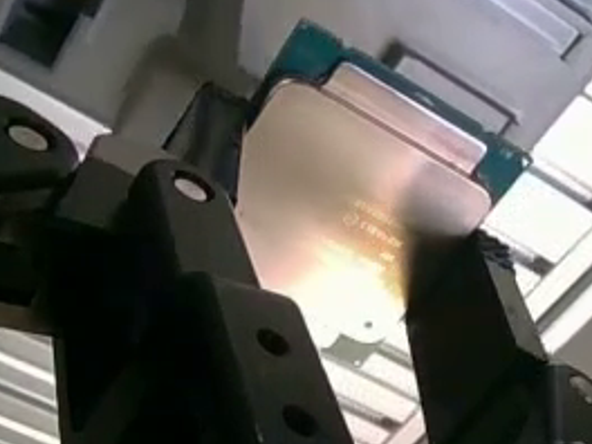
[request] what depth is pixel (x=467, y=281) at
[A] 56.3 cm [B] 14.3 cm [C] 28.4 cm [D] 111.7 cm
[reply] B
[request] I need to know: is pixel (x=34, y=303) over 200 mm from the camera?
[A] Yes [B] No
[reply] B
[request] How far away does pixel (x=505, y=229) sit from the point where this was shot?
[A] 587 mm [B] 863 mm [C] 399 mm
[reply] C
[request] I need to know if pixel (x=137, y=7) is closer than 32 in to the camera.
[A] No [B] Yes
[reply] B
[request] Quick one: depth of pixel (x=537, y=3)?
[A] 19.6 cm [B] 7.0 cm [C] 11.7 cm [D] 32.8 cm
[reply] D
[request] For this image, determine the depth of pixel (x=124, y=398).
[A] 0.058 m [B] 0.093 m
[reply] B
